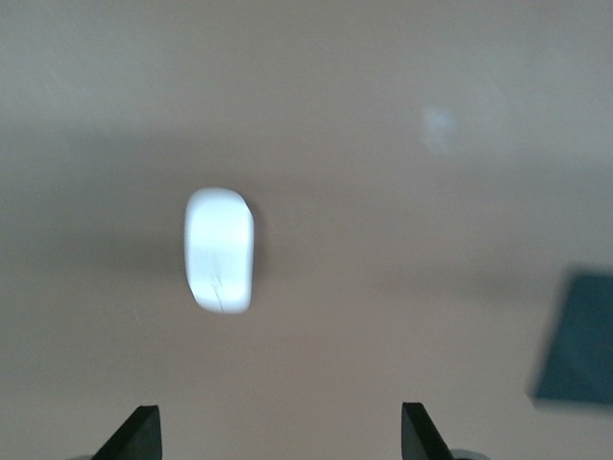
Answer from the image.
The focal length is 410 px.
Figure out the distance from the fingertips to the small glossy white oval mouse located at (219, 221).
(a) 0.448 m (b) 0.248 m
(b) 0.248 m
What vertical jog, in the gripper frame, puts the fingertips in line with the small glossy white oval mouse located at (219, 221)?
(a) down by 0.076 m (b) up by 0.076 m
(b) up by 0.076 m
